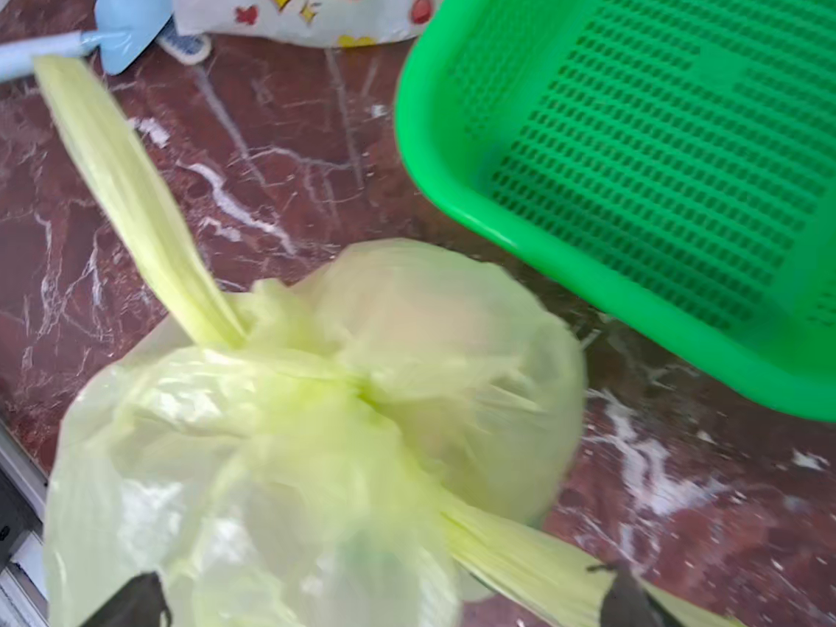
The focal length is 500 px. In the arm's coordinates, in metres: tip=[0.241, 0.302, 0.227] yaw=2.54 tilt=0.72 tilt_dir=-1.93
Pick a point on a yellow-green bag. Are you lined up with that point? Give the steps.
Yellow-green bag: pixel (327, 441)
Going straight down, the gripper lands at: (412, 548)
Gap right in the picture ≈ -0.024 m
Gap up in the picture ≈ 0.027 m
Picture right, in the arm's axes = (cos(yaw), sin(yaw)) = (cos(2.54), sin(2.54)) = (-0.824, 0.566)
Picture up, in the arm's axes = (-sin(yaw), cos(yaw)) = (-0.566, -0.824)
Move = gap right × picture right + gap up × picture up = -0.024 × (-0.824, 0.566) + 0.027 × (-0.566, -0.824) = (0.004, -0.036) m
Target = tip + move = (0.241, 0.302) + (0.004, -0.036) = (0.245, 0.266) m
Length of the move = √(0.004² + (-0.036)²) = 0.036 m
Lined up (within 0.02 m)? 0.036 ≥ 0.02, so no
